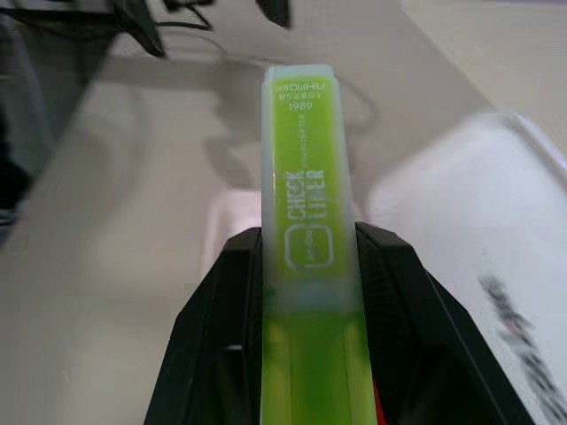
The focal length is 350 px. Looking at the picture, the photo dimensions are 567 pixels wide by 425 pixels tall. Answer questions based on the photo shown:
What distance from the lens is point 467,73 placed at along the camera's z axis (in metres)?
0.415

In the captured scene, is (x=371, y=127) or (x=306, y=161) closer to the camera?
(x=306, y=161)

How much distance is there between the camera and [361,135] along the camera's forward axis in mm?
300

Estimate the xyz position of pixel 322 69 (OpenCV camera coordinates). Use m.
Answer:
(0.015, -0.048, 0.116)

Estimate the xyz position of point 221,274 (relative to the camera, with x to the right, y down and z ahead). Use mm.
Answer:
(-12, 13, 71)

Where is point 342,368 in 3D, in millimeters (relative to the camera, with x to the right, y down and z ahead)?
(14, 35, 77)

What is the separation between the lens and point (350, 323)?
8.0 centimetres

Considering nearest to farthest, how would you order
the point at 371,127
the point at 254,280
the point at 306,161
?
the point at 254,280 → the point at 306,161 → the point at 371,127

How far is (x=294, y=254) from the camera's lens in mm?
86

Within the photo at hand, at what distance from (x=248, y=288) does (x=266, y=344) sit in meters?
0.021

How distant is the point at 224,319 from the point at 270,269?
0.082 feet

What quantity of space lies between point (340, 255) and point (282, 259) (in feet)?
0.047

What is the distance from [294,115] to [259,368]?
7.2cm

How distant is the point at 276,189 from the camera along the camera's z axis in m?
0.095

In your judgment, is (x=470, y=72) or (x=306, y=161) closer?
(x=306, y=161)

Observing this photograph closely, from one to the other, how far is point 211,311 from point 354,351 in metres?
0.035

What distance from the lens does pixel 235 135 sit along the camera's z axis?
0.305 m

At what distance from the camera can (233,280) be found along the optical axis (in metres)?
0.069

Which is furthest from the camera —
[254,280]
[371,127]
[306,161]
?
[371,127]

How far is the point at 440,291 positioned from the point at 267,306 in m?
0.038

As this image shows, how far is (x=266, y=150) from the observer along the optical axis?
0.103 meters

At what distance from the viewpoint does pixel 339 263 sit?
0.085 m

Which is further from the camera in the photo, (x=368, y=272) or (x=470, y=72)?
(x=470, y=72)
